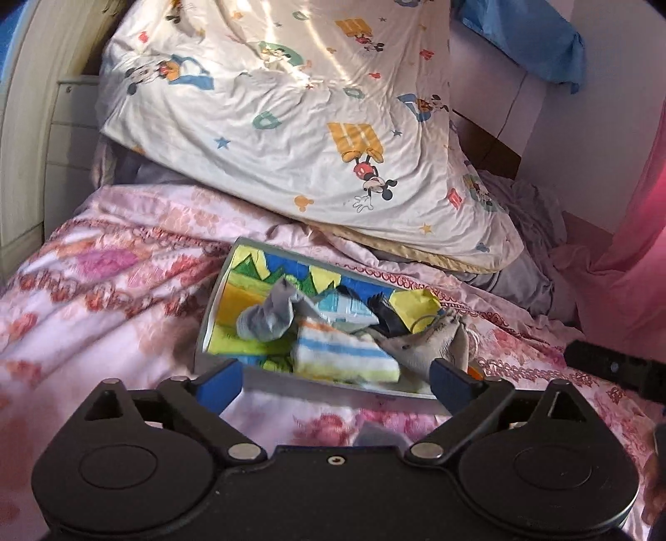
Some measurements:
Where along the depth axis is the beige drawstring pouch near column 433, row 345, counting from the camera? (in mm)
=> 341
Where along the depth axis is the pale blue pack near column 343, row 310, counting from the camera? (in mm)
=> 360
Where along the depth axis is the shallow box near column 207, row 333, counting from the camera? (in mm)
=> 283
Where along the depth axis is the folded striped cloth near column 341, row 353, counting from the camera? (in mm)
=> 309
